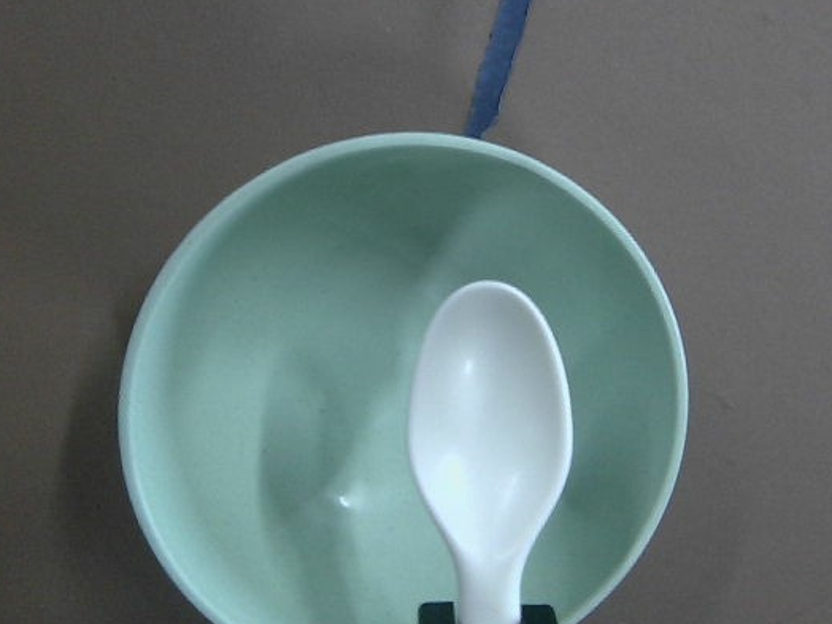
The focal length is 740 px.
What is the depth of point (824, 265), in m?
0.25
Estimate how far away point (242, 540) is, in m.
0.20
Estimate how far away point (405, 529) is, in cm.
22.1
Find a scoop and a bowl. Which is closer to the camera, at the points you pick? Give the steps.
Scoop: at (489, 432), depth ≈ 15.3 cm
Bowl: at (285, 316), depth ≈ 21.2 cm
Comparison: 15.3 < 21.2
Closer to the camera: scoop
